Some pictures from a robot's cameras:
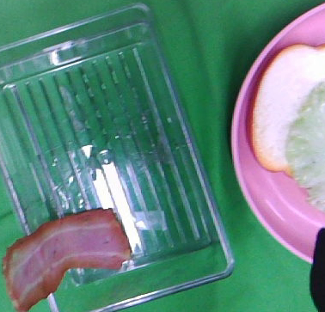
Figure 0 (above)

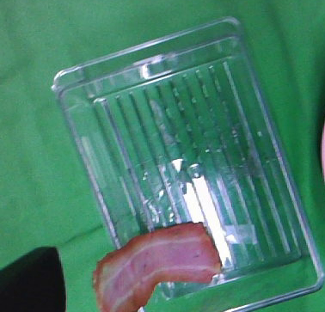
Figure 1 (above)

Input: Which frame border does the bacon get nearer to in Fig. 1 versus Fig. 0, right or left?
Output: right
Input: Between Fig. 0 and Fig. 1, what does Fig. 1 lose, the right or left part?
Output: right
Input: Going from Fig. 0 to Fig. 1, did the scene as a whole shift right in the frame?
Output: yes
